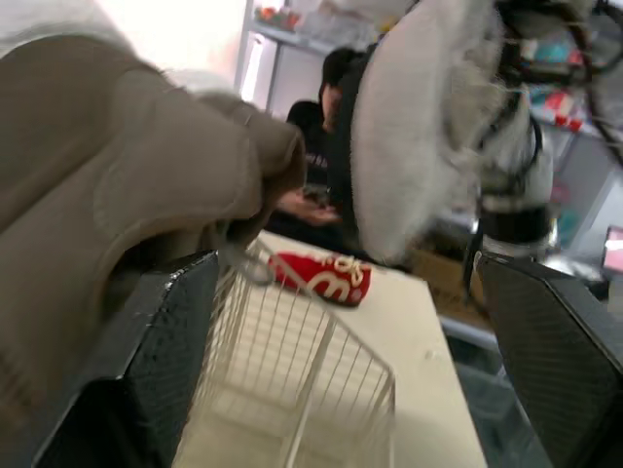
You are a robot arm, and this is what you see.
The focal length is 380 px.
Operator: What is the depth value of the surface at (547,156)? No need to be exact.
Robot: 0.32 m, roughly.
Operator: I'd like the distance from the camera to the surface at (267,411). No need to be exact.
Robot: Depth: 0.38 m.
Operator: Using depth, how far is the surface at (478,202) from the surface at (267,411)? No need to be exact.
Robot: Just about 0.29 m.
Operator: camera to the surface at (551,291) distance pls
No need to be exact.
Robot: It's 0.07 m away.
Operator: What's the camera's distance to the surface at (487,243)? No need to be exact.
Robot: The depth is 0.38 m.
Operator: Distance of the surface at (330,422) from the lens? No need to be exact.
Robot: About 0.39 m.
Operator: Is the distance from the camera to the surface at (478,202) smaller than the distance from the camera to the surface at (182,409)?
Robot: no
